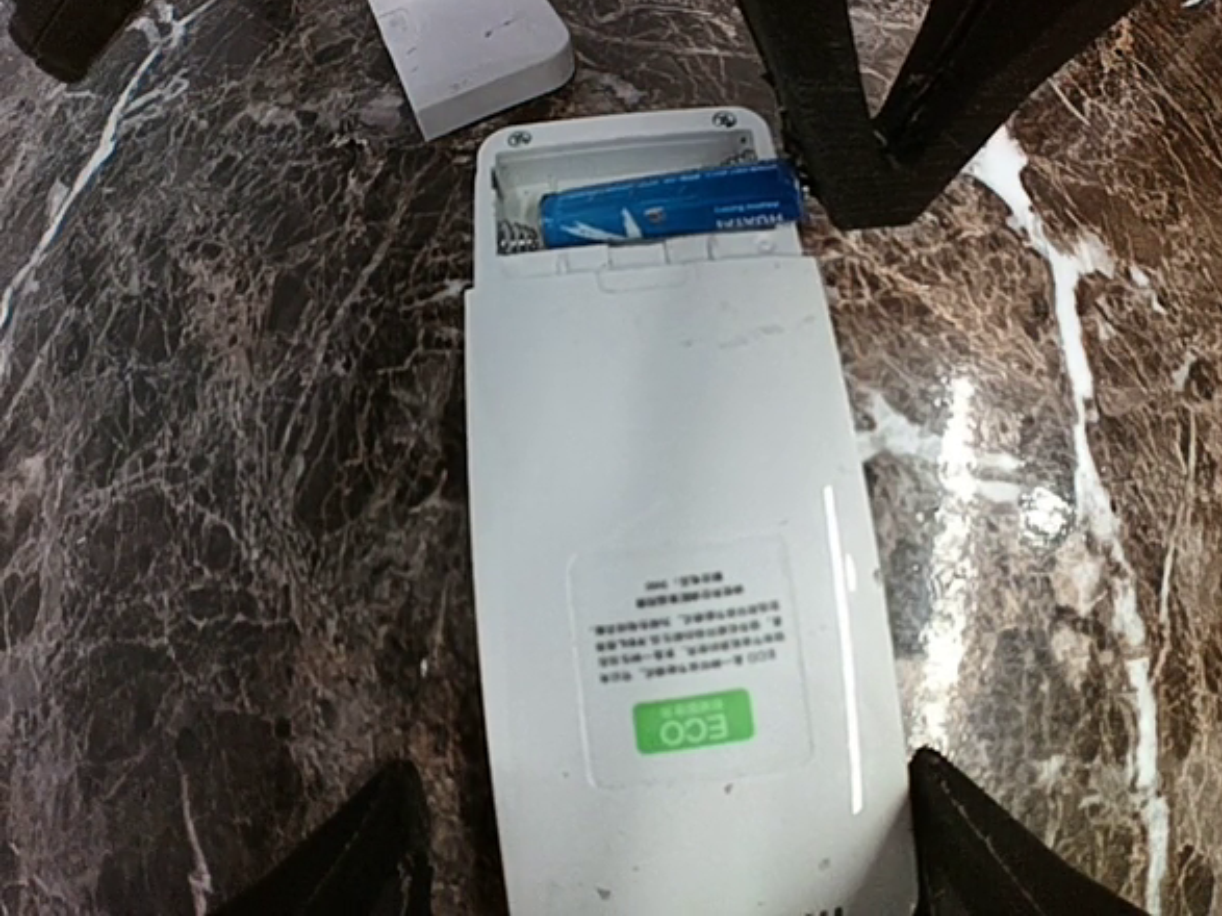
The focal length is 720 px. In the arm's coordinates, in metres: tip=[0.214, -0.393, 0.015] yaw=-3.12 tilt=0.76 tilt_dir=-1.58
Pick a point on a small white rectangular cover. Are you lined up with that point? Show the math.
Small white rectangular cover: at (469, 32)
Where the gripper would land if it went straight down: (665, 797)
Error right in the picture ≈ -0.037 m
Error up in the picture ≈ 0.139 m
Picture right, in the arm's axes = (cos(yaw), sin(yaw)) = (cos(-3.12), sin(-3.12)) = (-1.000, -0.022)
Picture up, in the arm's axes = (-sin(yaw), cos(yaw)) = (0.022, -1.000)
Move = error right × picture right + error up × picture up = -0.037 × (-1.000, -0.022) + 0.139 × (0.022, -1.000) = (0.040, -0.138) m
New position = tip + move = (0.214, -0.393) + (0.040, -0.138) = (0.254, -0.531) m
Length of the move = √(0.040² + (-0.138)²) = 0.144 m
Lined up (within 0.02 m)? 0.144 ≥ 0.02, so no
